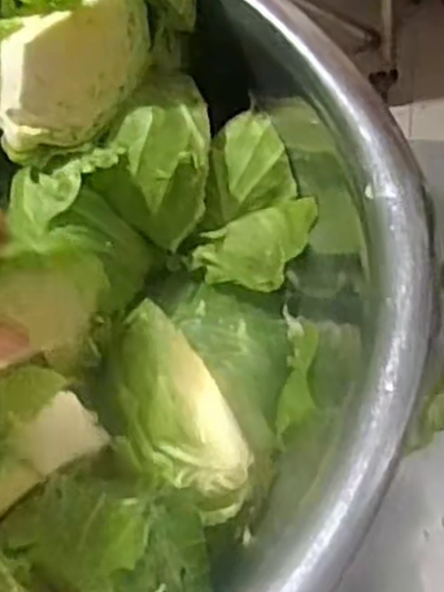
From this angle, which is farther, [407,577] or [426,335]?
[407,577]

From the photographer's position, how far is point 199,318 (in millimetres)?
646

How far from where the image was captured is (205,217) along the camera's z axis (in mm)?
650

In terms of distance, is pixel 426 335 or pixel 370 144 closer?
pixel 426 335

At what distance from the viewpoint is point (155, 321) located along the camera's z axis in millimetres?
595

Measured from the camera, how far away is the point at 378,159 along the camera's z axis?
0.530 meters

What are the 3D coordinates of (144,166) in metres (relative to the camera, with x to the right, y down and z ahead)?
(-0.055, -0.093, 0.622)

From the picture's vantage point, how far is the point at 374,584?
606 millimetres

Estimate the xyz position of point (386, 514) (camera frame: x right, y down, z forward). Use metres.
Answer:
(0.118, 0.156, 0.624)

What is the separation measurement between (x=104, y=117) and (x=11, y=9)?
0.106 metres

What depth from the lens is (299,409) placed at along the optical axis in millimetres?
621

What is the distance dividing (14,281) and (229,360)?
18.3cm

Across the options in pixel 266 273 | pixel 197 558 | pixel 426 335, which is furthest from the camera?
pixel 266 273

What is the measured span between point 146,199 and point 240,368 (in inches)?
5.50

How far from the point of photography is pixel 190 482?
58.1 cm

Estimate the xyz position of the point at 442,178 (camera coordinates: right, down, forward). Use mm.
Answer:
(204, -109, 787)

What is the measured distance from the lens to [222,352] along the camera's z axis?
2.064ft

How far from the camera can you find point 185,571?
0.504 m

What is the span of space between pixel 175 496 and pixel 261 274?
0.194 m

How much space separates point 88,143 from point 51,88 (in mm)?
46

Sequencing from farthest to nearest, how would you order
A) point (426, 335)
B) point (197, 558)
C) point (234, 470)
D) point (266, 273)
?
1. point (266, 273)
2. point (234, 470)
3. point (197, 558)
4. point (426, 335)

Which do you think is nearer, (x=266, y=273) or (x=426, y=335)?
(x=426, y=335)

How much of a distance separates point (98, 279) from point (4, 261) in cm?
8.2
